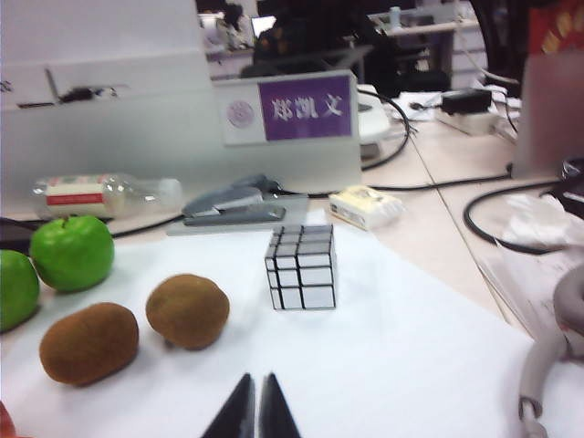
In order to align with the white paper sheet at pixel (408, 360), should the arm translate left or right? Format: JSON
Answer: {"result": "right"}
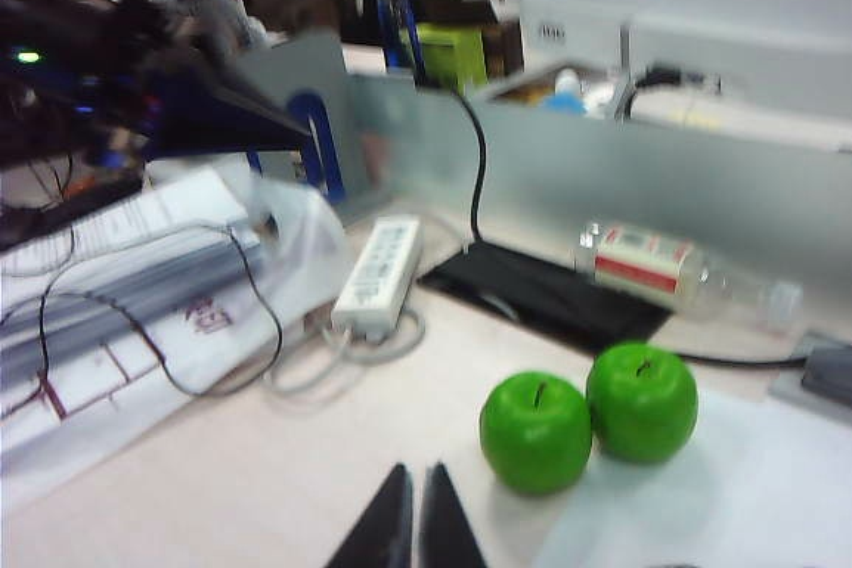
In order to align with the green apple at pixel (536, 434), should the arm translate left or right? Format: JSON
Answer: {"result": "right"}
